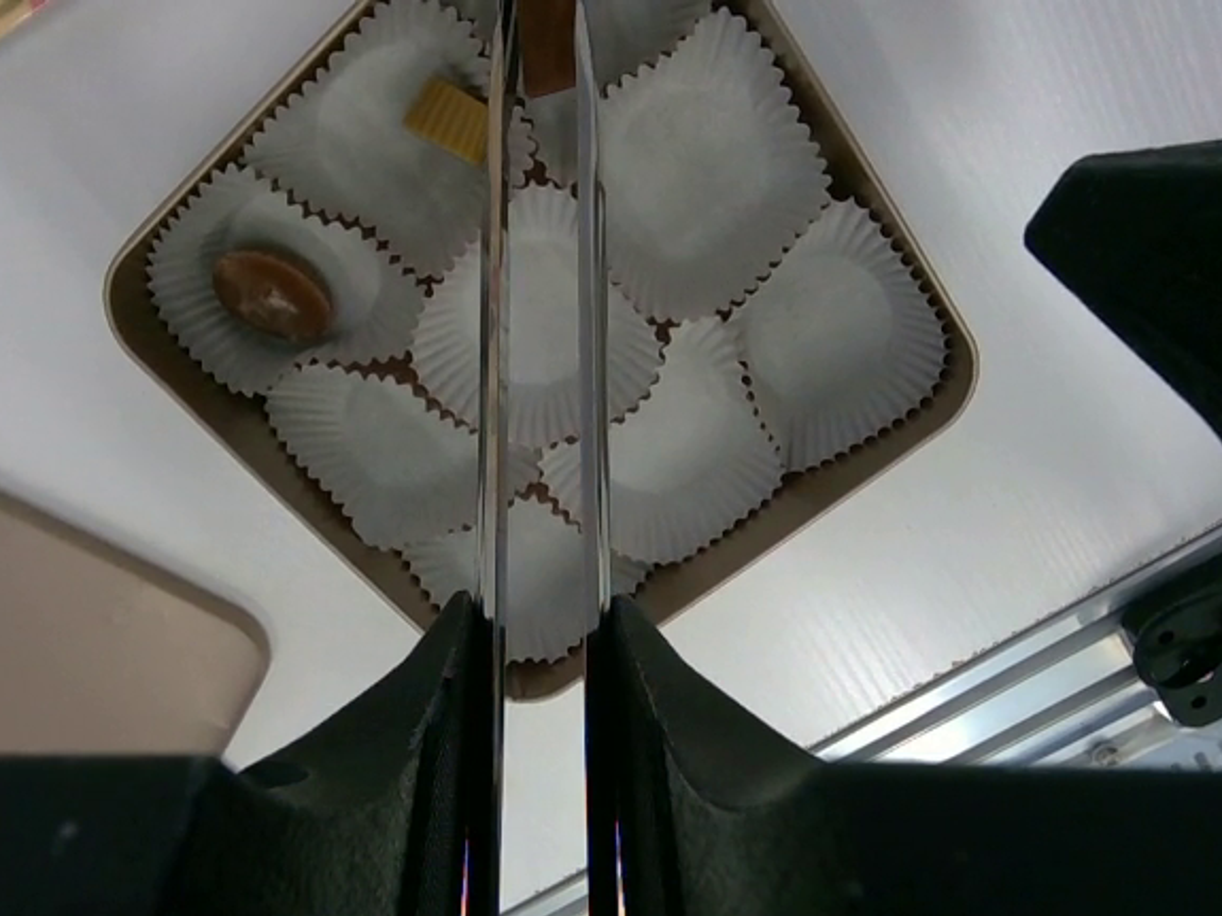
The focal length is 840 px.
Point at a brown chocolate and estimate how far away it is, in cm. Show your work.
Location: (268, 287)
Edges: (212, 271), (333, 312)
Span in the image = sqrt((333 - 212)**2 + (312 - 271)**2) = 128 px
Actual span ~ 3.7 cm
Distance = focal length * actual span / span in the image = 840 * 3.7 / 128 = 24.3 cm
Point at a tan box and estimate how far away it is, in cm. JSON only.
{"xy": [234, 419], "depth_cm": 25.0}
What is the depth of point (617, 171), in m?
0.258
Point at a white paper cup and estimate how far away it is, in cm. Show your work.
Location: (840, 334)
Edges: (784, 261), (883, 426)
Span in the image = sqrt((883 - 784)**2 + (426 - 261)**2) = 192 px
Actual span ~ 6.0 cm
Distance = focal length * actual span / span in the image = 840 * 6.0 / 192 = 26.2 cm
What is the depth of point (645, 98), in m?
0.247
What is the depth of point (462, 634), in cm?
12.0
